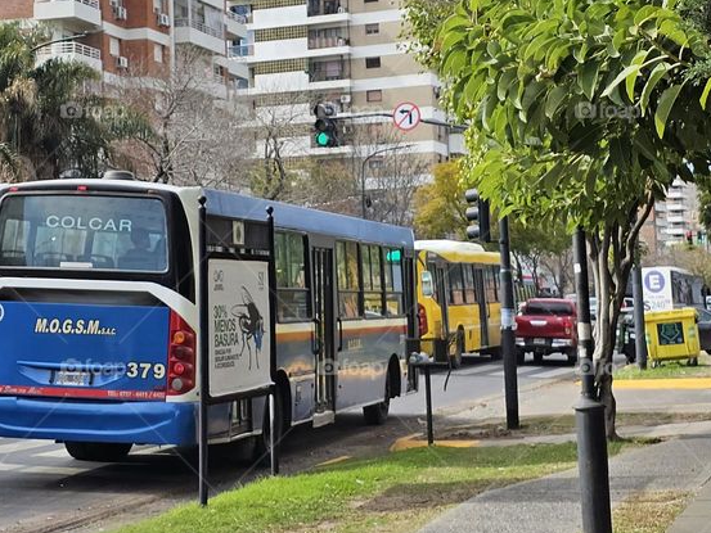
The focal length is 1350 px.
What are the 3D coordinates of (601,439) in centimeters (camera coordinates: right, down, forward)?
(147, 104, 821)

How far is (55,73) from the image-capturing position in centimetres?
4215

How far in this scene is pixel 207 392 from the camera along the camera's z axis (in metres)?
12.1

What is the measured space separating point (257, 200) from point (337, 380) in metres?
3.47

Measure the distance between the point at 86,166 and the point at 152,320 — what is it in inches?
1159

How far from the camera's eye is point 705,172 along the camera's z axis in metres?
7.62

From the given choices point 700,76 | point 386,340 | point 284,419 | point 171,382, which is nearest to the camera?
point 700,76

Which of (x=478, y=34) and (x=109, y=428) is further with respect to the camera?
(x=109, y=428)

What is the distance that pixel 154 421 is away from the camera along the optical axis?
13.2m

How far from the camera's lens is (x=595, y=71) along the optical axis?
5799mm

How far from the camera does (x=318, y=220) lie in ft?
56.2

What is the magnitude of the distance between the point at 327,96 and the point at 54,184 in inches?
2482

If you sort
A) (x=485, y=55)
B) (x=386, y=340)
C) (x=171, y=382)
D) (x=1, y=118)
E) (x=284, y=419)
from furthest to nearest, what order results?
(x=1, y=118) > (x=386, y=340) > (x=284, y=419) > (x=171, y=382) > (x=485, y=55)

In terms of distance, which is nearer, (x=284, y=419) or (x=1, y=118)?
(x=284, y=419)

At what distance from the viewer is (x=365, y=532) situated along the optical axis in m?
9.84

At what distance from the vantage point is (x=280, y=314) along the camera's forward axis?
616 inches

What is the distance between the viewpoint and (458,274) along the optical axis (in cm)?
3692

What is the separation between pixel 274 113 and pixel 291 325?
138ft

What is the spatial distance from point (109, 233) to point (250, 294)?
1840mm

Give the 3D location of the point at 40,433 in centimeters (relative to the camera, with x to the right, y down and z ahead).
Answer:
(-312, 165, 1345)

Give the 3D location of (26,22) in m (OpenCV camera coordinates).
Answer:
(-15.10, -11.19, 61.24)

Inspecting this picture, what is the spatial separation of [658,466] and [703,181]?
14.6 ft

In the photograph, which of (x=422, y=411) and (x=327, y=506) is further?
(x=422, y=411)
